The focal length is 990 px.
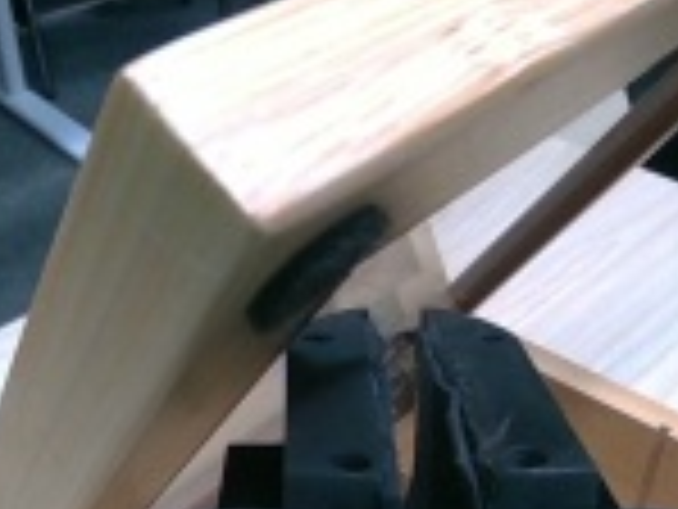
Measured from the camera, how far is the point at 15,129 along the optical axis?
1997mm

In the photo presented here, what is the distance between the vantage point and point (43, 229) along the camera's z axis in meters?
1.684

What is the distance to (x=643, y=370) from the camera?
0.454 metres

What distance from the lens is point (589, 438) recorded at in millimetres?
328

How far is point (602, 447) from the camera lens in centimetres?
32.7

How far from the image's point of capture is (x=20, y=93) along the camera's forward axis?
202.4 cm
